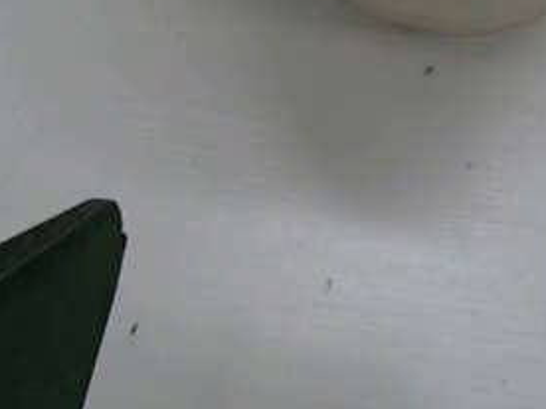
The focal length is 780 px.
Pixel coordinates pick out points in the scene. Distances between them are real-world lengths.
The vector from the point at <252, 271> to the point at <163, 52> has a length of 4 in.
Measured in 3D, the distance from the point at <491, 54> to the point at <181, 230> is 6 in.
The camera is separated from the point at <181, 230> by 12 in.
